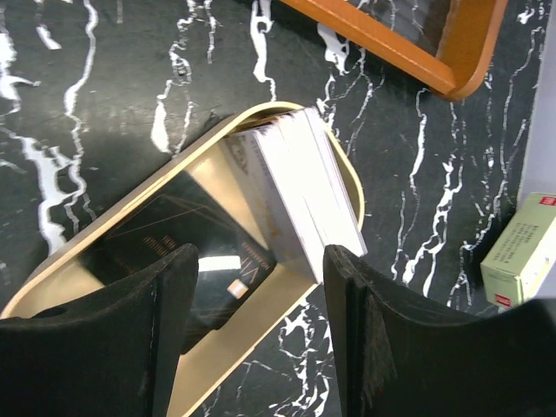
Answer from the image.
Is it the case that the surface at (459,152) lies farther from the camera than the surface at (109,322)? (Y/N) Y
Could you figure out which of the surface at (499,287) and the surface at (157,208) is farther away? The surface at (499,287) is further.
camera to the surface at (235,177) distance pls It's about 202 mm away.
Camera-to-surface at (158,249) range? I'd say 185 mm.
What's the distance from my viewpoint to the surface at (180,62)? Roughly 187 mm from the viewpoint.
